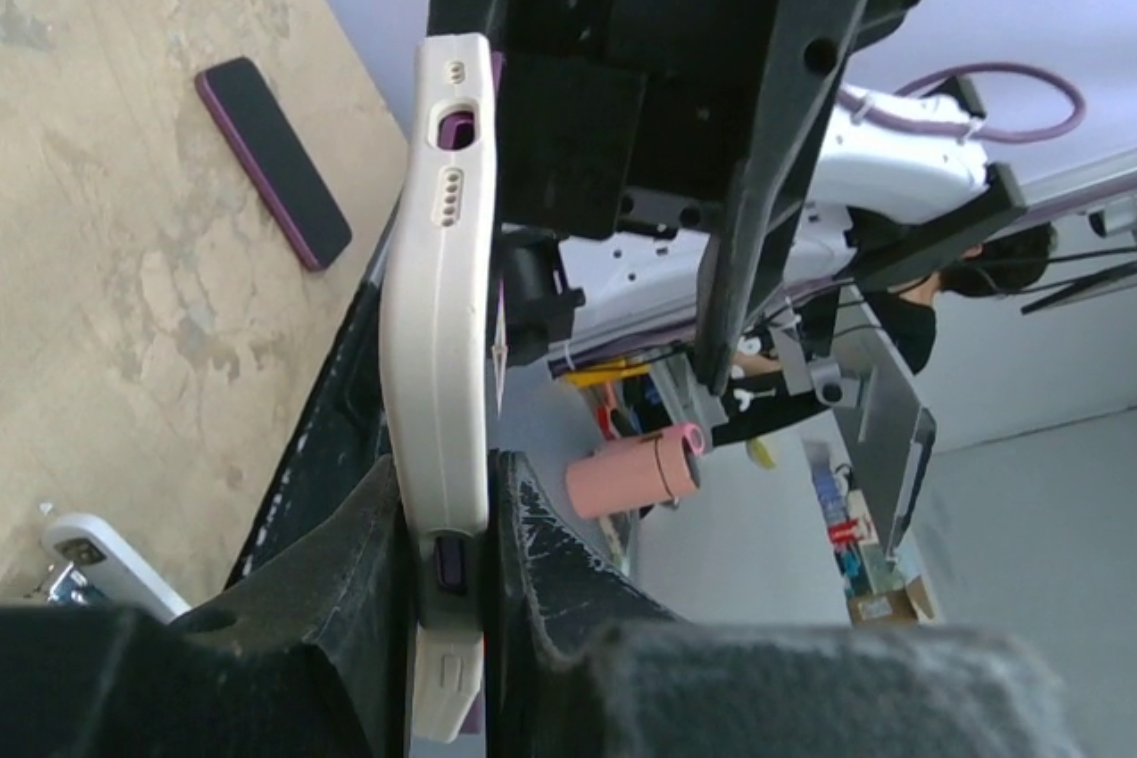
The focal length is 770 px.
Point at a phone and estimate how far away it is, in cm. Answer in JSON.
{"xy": [238, 97], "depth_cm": 49.8}
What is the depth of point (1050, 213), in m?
0.736
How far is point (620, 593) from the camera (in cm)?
8.1
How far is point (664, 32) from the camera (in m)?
0.192
